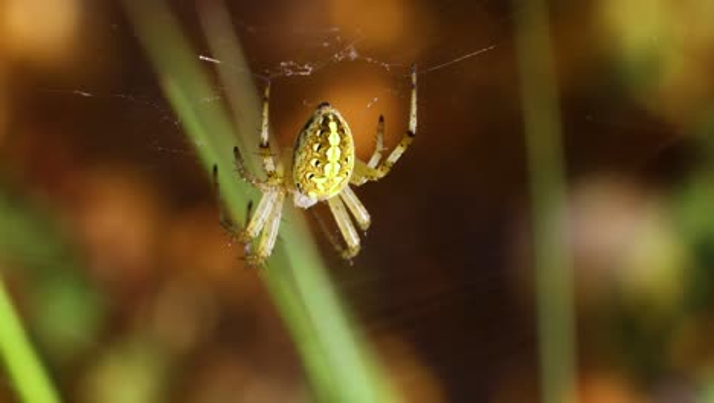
Q: Quick check: width of the spider near [316, 177]?
A: 0.021 m
Q: What distance separates the spider near [316, 177] from the camera?
A: 0.112 m
